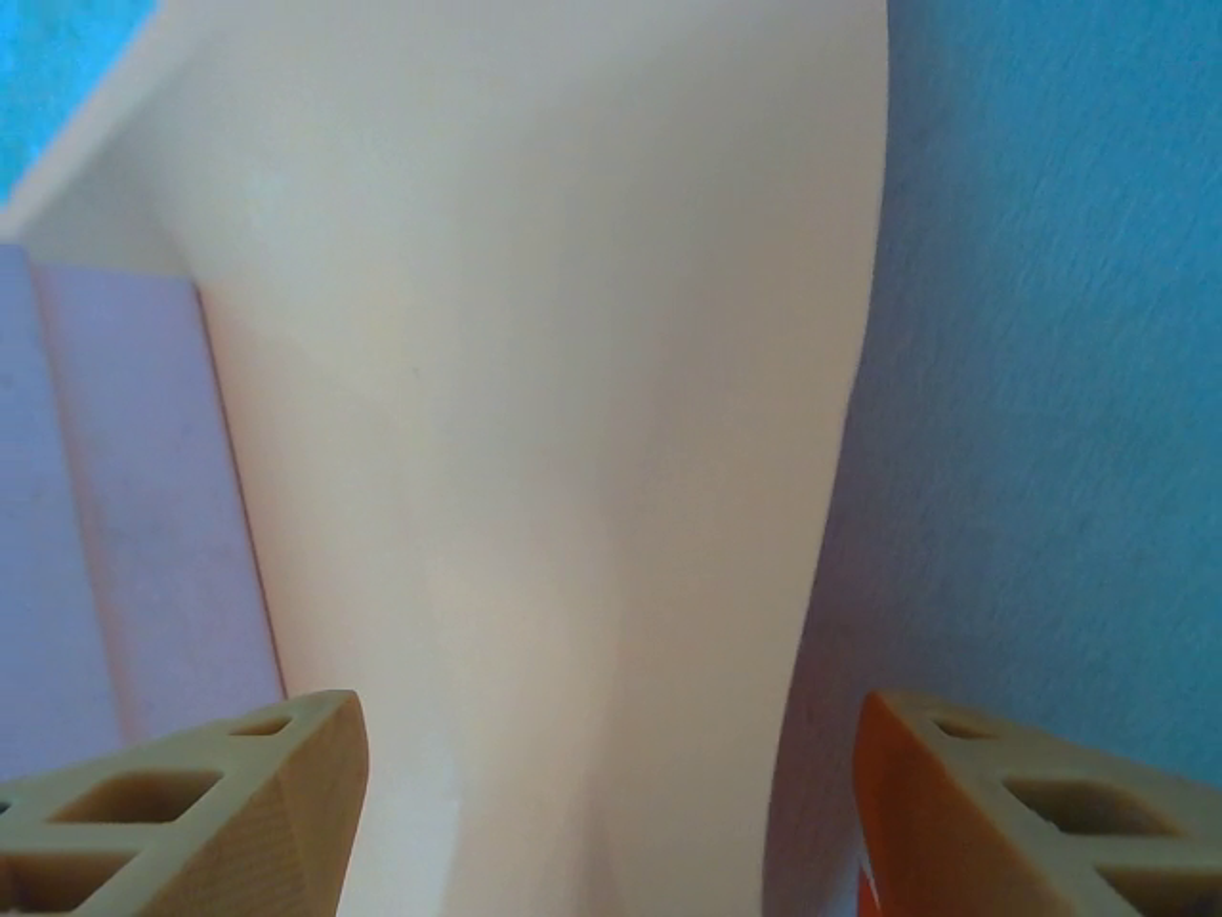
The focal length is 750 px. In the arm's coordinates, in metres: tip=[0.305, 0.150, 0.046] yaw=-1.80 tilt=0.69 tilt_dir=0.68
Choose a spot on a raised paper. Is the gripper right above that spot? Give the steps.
Raised paper: at (554, 383)
Where the gripper would land: (730, 649)
Gap right in the image ≈ -0.036 m
Gap up in the image ≈ 0.043 m
Image right, in the arm's axes = (cos(yaw), sin(yaw)) = (cos(-1.80), sin(-1.80)) = (-0.227, -0.974)
Image up, in the arm's axes = (-sin(yaw), cos(yaw)) = (0.974, -0.227)
Move = gap right × image right + gap up × image up = -0.036 × (-0.227, -0.974) + 0.043 × (0.974, -0.227) = (0.050, 0.025) m
New position = tip + move = (0.305, 0.150) + (0.050, 0.025) = (0.355, 0.175) m
Distance to move = √(0.050² + 0.025²) = 0.056 m
Lined up (within 0.02 m)? 0.056 ≥ 0.02, so no
